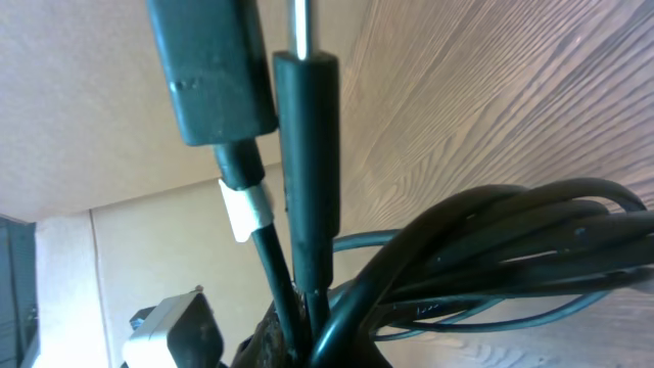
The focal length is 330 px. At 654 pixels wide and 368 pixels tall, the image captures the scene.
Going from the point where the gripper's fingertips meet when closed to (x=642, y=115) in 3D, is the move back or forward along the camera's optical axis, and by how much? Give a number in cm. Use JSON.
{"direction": "forward", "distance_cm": 14.5}

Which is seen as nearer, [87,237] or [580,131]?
[580,131]

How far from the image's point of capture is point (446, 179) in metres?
0.469

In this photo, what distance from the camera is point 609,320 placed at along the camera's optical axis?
305 mm

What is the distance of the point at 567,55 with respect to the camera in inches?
10.81

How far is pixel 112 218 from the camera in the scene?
950 millimetres

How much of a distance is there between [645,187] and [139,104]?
0.650 metres

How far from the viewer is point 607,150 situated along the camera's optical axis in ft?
0.876

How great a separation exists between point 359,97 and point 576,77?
403 millimetres

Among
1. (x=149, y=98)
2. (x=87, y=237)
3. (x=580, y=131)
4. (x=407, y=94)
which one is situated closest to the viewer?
(x=580, y=131)

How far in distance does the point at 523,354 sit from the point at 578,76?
344 mm

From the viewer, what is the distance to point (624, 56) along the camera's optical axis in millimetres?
240

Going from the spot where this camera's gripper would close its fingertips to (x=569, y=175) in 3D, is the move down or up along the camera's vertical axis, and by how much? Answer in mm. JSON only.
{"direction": "up", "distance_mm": 41}

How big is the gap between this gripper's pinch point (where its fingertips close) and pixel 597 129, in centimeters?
29.5

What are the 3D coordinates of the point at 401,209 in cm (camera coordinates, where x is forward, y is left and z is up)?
(61.4, -14.2, -4.9)

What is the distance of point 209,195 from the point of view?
3.348 ft

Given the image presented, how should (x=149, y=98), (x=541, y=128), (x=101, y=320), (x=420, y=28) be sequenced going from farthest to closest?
(x=101, y=320), (x=149, y=98), (x=420, y=28), (x=541, y=128)

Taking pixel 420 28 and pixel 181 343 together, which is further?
pixel 420 28

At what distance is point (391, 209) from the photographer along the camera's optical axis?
644 mm

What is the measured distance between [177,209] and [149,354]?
0.905 m

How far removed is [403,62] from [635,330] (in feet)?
1.295

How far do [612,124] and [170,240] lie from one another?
99.0 cm

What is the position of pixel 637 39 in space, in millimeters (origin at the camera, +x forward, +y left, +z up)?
(231, -219, 100)

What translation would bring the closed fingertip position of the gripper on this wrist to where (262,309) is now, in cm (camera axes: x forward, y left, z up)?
(83.6, 17.4, -32.2)

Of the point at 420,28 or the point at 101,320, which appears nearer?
the point at 420,28

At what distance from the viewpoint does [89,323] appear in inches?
33.31

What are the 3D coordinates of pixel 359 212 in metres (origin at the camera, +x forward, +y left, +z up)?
(0.811, -0.086, -0.073)
